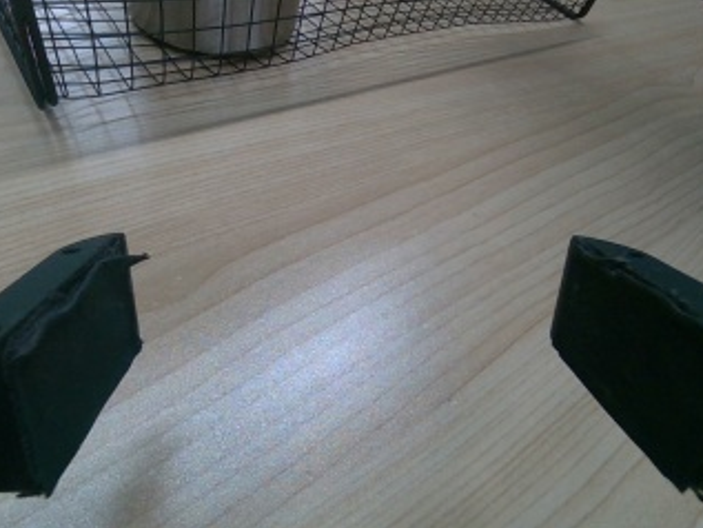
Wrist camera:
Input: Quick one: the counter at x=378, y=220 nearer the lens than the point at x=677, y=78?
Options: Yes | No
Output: Yes
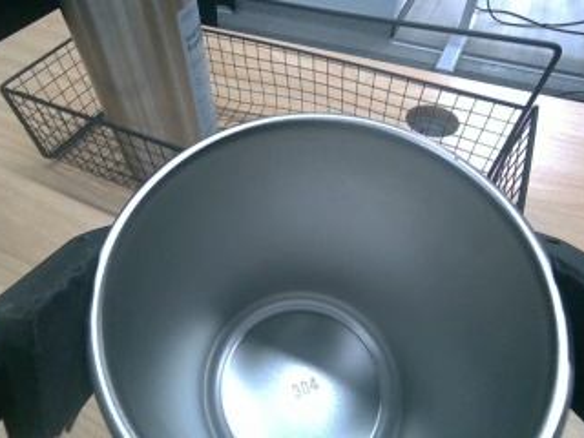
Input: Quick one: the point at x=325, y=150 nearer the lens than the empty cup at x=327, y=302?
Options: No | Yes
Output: Yes
